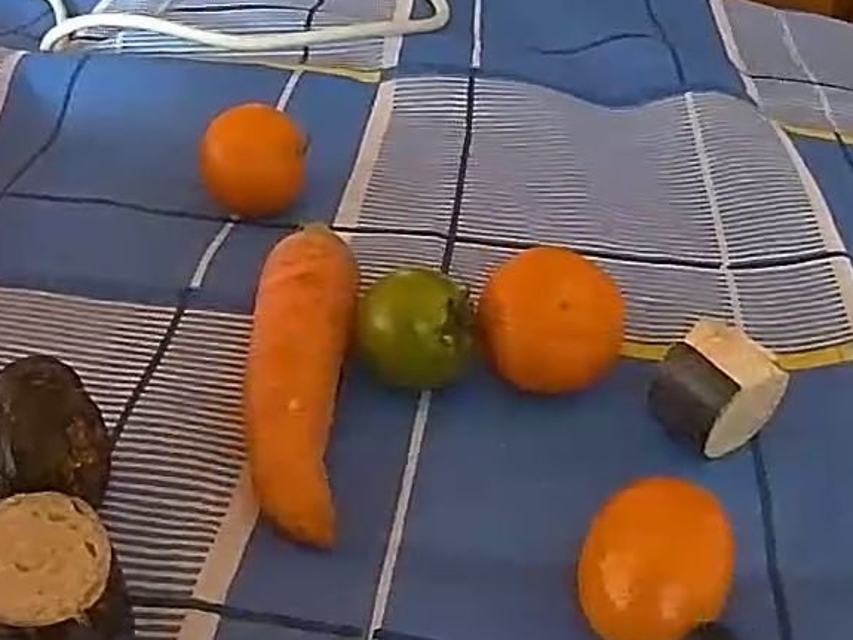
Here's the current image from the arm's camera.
If a box is put right beside the orange at (656, 562) on its right-hand side in the picture, is it horizontally closer to the carrot at (300, 380) than the orange at (656, 562) is?
(A) no
(B) yes
Answer:
(A)
Suppose a light puff of air blows the green fruit at (413, 327) slightly toward the camera's left. Do the green fruit at (413, 327) and the orange at (656, 562) end up further apart or closer together?
(A) closer together
(B) further apart
Answer:
(B)
Cutting away the image from the bottom up, is the carrot at (300, 380) gone before the orange at (656, 562)?
(A) yes
(B) no
Answer:
(B)
